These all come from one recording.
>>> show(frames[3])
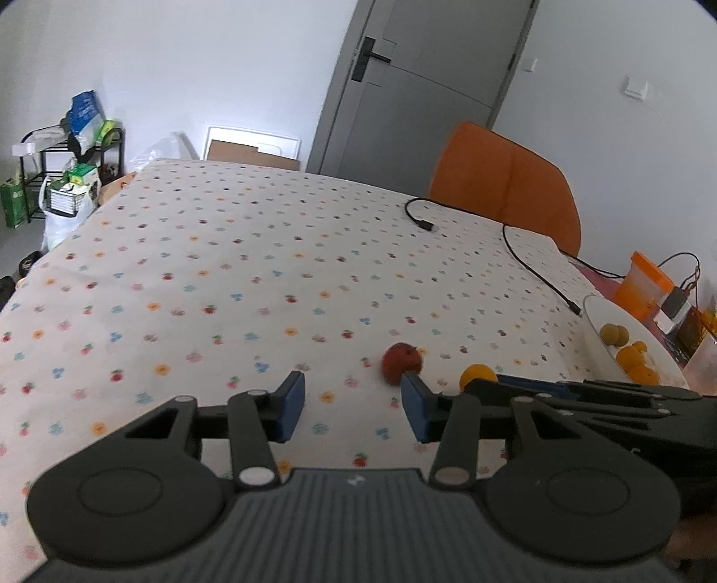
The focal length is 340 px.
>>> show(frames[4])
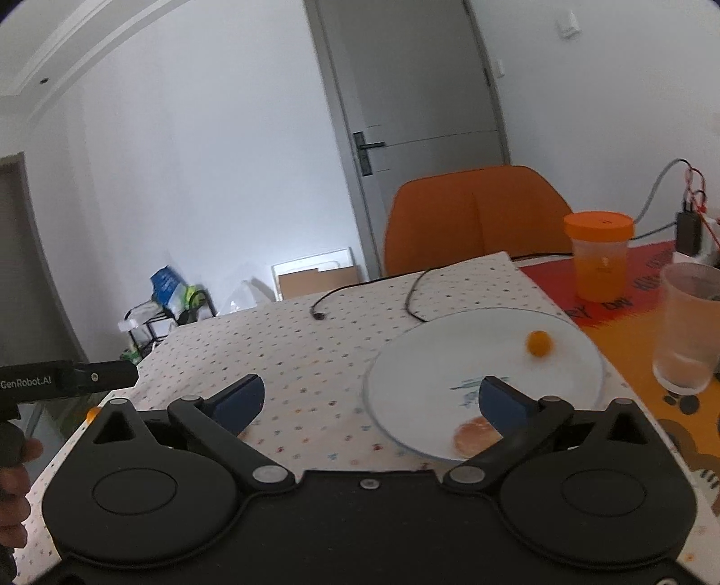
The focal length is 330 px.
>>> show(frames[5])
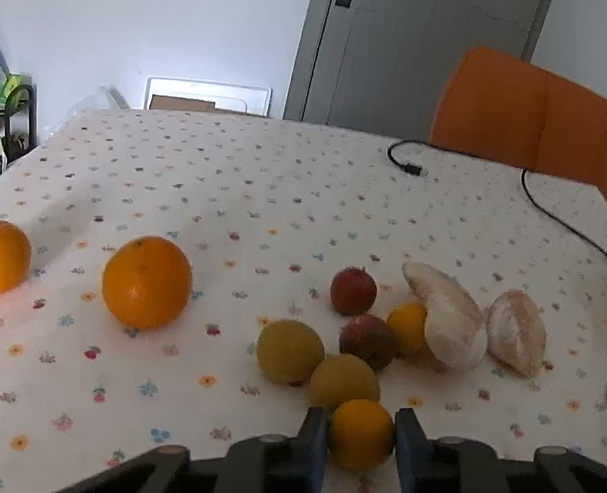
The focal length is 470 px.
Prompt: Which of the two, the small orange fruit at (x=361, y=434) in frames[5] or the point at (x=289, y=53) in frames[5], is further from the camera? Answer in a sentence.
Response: Given the small orange fruit at (x=361, y=434) in frames[5] and the point at (x=289, y=53) in frames[5], the farther one from the lens is the point at (x=289, y=53) in frames[5].

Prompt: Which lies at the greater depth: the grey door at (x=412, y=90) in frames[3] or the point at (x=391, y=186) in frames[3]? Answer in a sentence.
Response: Comparing the point at (x=391, y=186) in frames[3] and the grey door at (x=412, y=90) in frames[3], the more distant object is the point at (x=391, y=186) in frames[3].

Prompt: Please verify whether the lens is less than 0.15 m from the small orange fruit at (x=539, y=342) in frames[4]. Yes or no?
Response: no

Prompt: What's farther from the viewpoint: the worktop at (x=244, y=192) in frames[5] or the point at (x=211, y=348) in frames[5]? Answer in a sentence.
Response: Given the worktop at (x=244, y=192) in frames[5] and the point at (x=211, y=348) in frames[5], the farther one from the lens is the worktop at (x=244, y=192) in frames[5].

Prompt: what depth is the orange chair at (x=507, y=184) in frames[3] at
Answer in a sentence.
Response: The orange chair at (x=507, y=184) in frames[3] sits 0.728 m from the camera.

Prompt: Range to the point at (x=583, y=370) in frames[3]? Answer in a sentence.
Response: Looking through the camera, the point at (x=583, y=370) in frames[3] is about 0.270 m away.

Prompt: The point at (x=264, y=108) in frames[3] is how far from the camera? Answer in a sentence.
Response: The camera sees the point at (x=264, y=108) in frames[3] at a depth of 1.350 m.

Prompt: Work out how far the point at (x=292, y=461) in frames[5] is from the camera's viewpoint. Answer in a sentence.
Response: The camera sees the point at (x=292, y=461) in frames[5] at a depth of 0.099 m.

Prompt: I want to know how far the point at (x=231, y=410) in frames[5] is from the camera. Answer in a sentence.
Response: The depth of the point at (x=231, y=410) in frames[5] is 0.173 m.

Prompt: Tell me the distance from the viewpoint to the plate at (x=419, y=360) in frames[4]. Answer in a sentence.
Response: The depth at the plate at (x=419, y=360) in frames[4] is 0.330 m.

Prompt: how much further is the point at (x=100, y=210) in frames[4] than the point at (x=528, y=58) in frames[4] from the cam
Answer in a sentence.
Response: Taking the point at (x=528, y=58) in frames[4] as the reference, the point at (x=100, y=210) in frames[4] is farther away by 0.726 m.

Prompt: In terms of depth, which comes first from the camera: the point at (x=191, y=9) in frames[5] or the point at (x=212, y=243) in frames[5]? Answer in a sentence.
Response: Depth-wise, of the point at (x=191, y=9) in frames[5] and the point at (x=212, y=243) in frames[5], the nearer is the point at (x=212, y=243) in frames[5].

